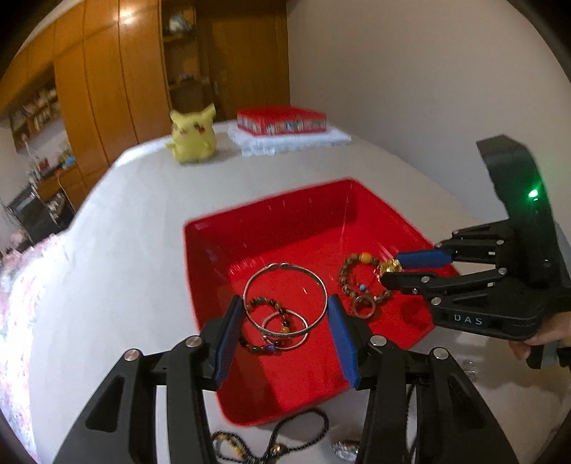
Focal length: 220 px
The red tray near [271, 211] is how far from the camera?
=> 29.0 cm
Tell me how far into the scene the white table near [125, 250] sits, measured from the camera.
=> 30.7 cm
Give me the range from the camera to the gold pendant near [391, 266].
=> 19.0 cm
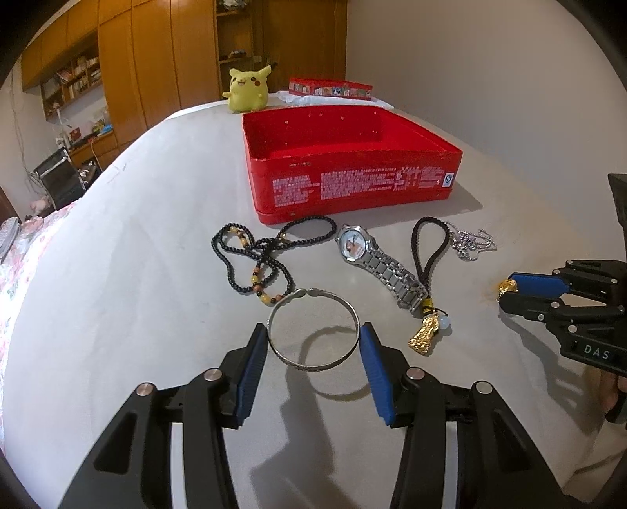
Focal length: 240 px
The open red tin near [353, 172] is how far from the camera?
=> 21.1 cm
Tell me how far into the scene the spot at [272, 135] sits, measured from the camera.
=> 35.8 cm
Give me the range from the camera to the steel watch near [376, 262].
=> 18.2 cm
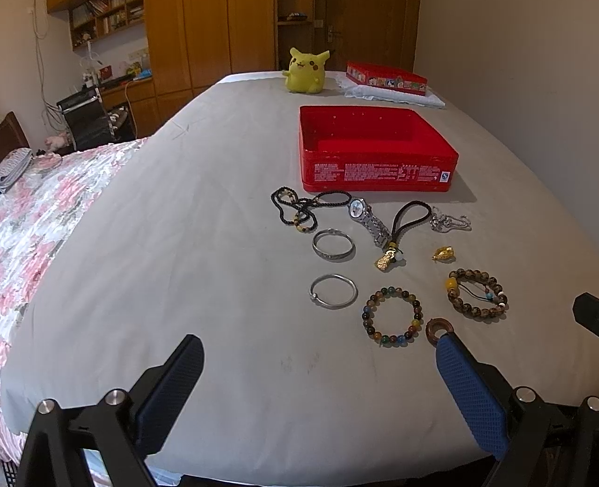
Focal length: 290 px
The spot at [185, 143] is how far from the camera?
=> 59.1 cm
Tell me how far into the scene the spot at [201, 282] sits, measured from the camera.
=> 30.6 cm
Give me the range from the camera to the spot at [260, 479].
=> 16.9 cm
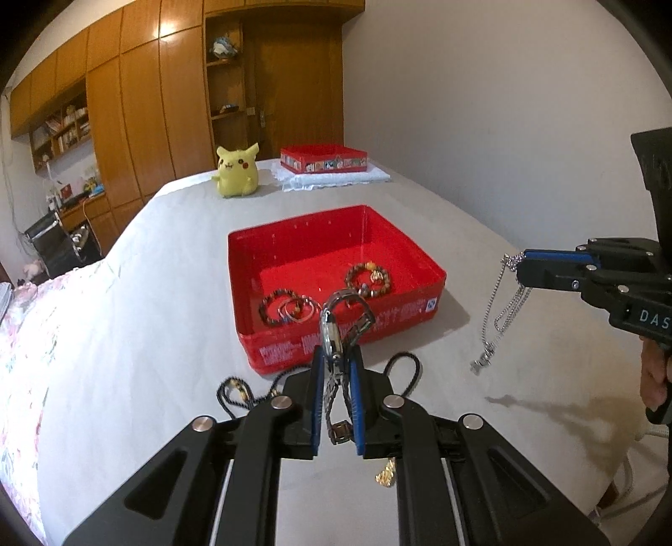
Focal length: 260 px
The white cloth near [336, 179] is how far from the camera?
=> 73.7 cm
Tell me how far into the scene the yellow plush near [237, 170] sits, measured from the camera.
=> 63.2 cm
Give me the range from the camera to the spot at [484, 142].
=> 91.7 cm
